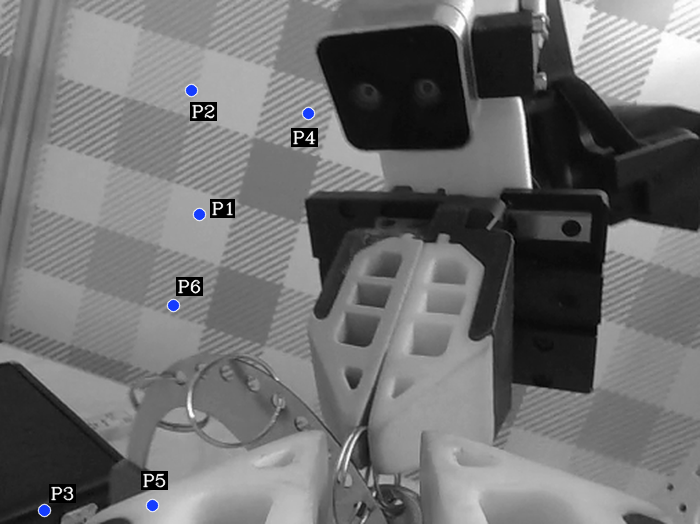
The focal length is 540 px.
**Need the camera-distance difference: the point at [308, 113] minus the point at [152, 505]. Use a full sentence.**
From the viewpoint, the point at [308, 113] is farther than the point at [152, 505] by approximately 618 mm.

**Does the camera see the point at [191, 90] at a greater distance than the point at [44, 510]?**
Yes

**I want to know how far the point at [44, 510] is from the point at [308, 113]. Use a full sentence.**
The distance of the point at [44, 510] from the point at [308, 113] is about 498 mm.

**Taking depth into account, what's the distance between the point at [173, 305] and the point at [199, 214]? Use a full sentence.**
The actual distance between the point at [173, 305] and the point at [199, 214] is close to 132 mm.

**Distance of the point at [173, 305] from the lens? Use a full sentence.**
Looking through the camera, the point at [173, 305] is about 749 mm away.

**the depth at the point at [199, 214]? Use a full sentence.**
The point at [199, 214] is at a depth of 725 mm.

